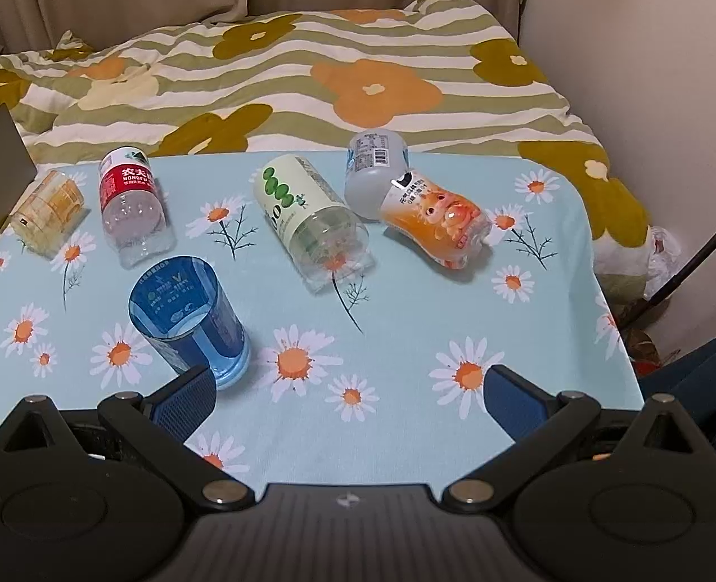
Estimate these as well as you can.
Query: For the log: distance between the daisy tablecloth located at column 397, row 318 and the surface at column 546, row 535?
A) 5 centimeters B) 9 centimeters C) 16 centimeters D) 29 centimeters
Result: D) 29 centimeters
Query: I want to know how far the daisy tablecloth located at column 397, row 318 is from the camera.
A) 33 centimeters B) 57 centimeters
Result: A) 33 centimeters
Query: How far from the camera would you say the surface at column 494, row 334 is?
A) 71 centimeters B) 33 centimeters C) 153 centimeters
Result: B) 33 centimeters
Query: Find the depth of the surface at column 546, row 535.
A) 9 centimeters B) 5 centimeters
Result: B) 5 centimeters
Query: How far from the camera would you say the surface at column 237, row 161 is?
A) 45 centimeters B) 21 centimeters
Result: A) 45 centimeters
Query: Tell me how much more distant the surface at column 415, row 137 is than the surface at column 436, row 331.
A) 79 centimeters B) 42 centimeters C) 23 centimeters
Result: B) 42 centimeters
